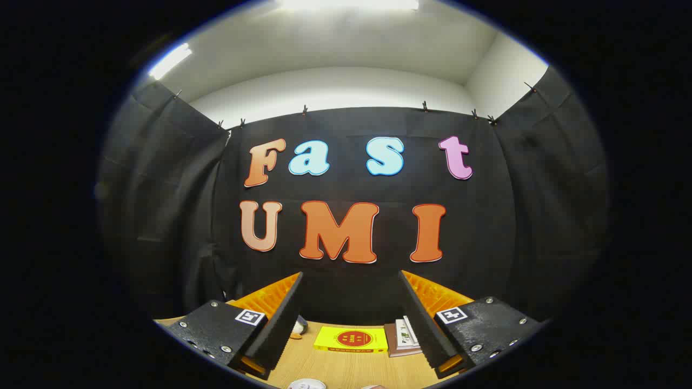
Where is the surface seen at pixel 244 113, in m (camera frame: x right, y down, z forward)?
(-0.974, -0.934, 1.225)

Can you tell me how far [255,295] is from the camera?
0.093 meters

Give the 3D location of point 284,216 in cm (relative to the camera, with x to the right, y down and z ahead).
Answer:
(-34.6, 8.9, 88.7)

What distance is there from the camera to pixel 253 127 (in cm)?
112.1

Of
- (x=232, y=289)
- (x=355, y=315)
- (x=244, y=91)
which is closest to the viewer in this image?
(x=355, y=315)

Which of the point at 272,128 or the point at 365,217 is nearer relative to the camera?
the point at 365,217

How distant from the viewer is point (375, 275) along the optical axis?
2.461 ft

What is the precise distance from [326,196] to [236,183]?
0.669 metres

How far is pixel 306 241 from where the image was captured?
834mm

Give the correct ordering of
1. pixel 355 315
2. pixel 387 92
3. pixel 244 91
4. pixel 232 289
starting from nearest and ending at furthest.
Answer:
pixel 355 315, pixel 232 289, pixel 387 92, pixel 244 91

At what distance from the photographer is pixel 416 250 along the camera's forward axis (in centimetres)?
75.2

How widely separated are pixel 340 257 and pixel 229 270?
79.4 centimetres

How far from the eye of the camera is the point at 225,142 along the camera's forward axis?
3.786 ft

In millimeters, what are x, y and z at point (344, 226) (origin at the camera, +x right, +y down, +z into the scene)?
(-27, 130, 815)

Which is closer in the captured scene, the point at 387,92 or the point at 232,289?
the point at 232,289

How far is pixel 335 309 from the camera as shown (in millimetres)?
732

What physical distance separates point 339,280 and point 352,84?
1.573 metres

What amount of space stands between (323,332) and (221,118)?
2.143m

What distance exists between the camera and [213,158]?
1.032m

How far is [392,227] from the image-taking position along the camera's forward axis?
0.790 metres

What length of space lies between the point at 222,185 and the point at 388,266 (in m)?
1.221

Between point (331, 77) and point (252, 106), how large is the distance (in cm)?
77.7

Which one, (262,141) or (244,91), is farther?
(244,91)
